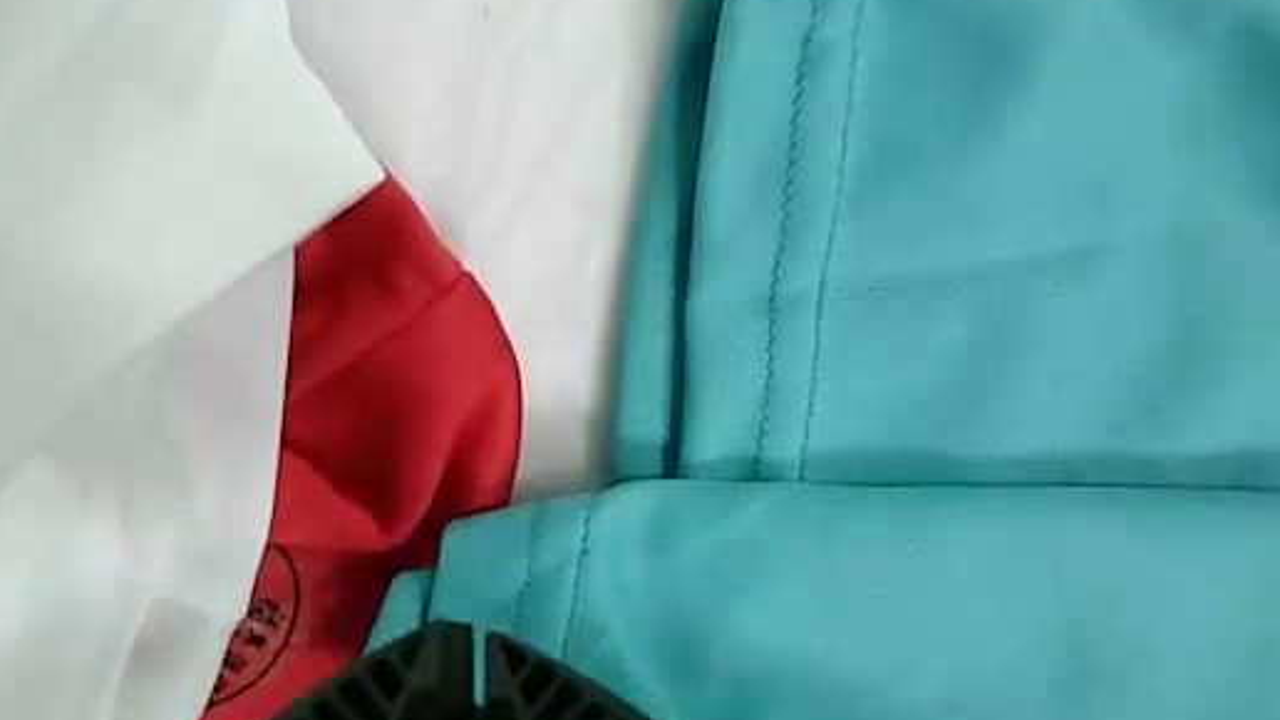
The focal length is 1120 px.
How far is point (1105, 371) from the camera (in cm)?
17.2
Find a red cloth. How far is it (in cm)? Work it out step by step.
Location: (395, 435)
Endpoints: (279, 454), (505, 502)
Apparent size = sqrt((505 - 279)^2 + (502 - 454)^2) = 231 px
Actual size ≈ 3.4 cm
Depth = focal length * actual size / apparent size = 1120 * 3.4 / 231 = 16.5 cm
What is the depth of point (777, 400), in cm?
16.8
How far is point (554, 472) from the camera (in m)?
0.17
